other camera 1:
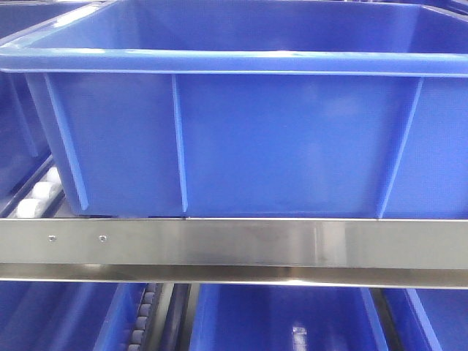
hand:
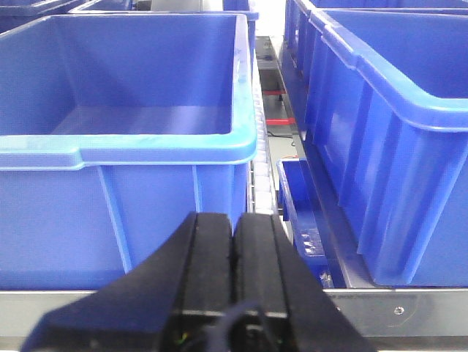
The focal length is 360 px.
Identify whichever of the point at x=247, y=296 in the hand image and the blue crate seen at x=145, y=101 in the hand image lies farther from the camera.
The blue crate seen at x=145, y=101 in the hand image
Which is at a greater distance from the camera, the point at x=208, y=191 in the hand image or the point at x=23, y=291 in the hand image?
The point at x=23, y=291 in the hand image
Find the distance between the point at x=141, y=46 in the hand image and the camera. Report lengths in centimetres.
62.3cm
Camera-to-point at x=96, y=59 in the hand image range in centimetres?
63.4cm
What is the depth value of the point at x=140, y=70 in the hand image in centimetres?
64.6cm
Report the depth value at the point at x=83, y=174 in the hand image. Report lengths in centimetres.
24.9cm
